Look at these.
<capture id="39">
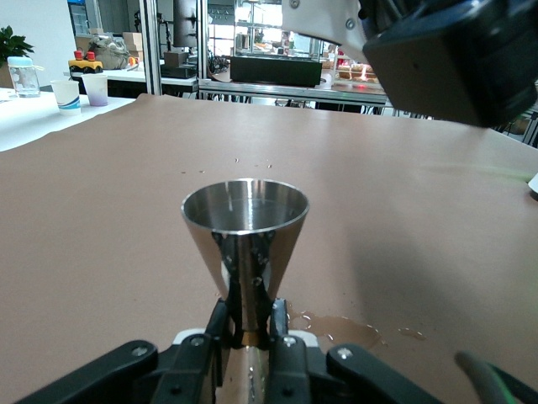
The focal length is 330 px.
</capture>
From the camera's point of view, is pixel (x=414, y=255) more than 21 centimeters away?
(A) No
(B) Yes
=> (B) Yes
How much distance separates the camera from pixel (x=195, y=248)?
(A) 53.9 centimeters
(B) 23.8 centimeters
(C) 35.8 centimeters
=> (C) 35.8 centimeters
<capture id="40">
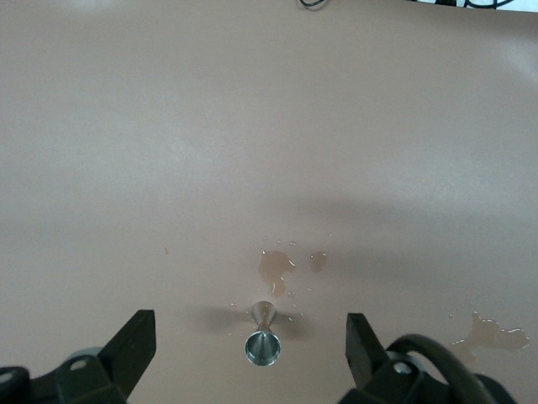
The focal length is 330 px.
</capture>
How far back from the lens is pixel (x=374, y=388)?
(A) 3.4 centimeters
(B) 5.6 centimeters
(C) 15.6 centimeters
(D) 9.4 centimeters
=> (D) 9.4 centimeters
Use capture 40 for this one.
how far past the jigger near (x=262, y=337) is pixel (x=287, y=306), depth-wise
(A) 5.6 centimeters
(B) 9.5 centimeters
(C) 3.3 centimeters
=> (B) 9.5 centimeters
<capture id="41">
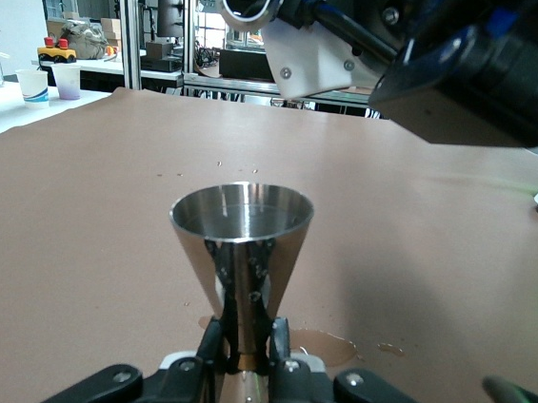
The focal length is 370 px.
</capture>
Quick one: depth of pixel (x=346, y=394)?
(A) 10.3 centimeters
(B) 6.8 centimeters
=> (A) 10.3 centimeters
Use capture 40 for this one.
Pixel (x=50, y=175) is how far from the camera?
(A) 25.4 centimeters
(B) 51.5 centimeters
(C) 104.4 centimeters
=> (B) 51.5 centimeters
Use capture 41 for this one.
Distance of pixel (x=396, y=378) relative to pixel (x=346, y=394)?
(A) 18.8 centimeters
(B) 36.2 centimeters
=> (A) 18.8 centimeters
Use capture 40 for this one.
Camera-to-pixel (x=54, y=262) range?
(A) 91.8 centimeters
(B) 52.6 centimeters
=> (B) 52.6 centimeters
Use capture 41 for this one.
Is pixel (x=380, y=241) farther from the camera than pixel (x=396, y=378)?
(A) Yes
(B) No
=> (A) Yes
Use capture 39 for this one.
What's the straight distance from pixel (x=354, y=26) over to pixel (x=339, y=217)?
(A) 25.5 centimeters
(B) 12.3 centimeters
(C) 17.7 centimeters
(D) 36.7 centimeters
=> (A) 25.5 centimeters
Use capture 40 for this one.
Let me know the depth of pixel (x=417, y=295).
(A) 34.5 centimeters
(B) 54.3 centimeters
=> (B) 54.3 centimeters
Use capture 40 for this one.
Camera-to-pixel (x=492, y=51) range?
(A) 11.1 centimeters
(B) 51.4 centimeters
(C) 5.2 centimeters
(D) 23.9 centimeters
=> (B) 51.4 centimeters
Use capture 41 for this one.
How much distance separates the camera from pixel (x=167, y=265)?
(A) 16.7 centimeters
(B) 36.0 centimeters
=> (B) 36.0 centimeters
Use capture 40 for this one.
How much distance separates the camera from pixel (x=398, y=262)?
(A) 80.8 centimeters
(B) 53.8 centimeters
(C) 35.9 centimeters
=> (B) 53.8 centimeters
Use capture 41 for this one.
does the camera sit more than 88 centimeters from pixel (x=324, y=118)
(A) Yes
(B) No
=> (A) Yes
